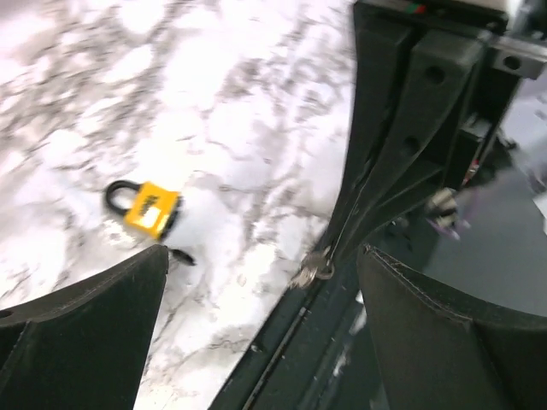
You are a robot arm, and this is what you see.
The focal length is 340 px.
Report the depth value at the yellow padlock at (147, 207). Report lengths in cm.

30.1 cm

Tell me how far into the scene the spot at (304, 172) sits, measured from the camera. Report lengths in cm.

43.0 cm

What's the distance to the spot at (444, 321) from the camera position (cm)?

7.2 cm

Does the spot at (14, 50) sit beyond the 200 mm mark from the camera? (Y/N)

Y

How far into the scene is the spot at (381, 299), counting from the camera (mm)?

115 mm

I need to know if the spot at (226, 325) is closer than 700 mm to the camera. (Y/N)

Y

